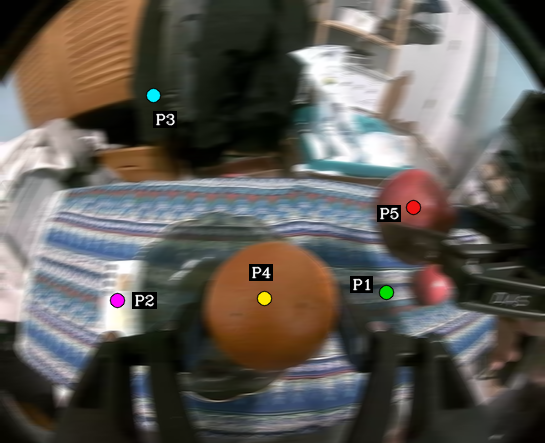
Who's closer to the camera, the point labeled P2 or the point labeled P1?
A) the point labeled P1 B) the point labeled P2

B)

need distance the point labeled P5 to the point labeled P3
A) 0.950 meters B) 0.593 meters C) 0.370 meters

B)

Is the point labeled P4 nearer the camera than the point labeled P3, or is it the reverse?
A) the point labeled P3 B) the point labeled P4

B)

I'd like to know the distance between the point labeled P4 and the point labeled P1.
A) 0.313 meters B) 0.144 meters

A)

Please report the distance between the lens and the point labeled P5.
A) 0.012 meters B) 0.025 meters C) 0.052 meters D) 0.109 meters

D)

